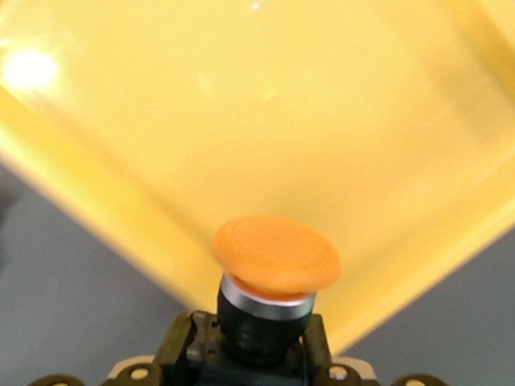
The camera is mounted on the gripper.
The camera defines the axes x right, y down, z forward. What's the position of the yellow-capped button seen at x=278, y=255 relative to it in centimeters?
(0.3, 2.0, 12.9)
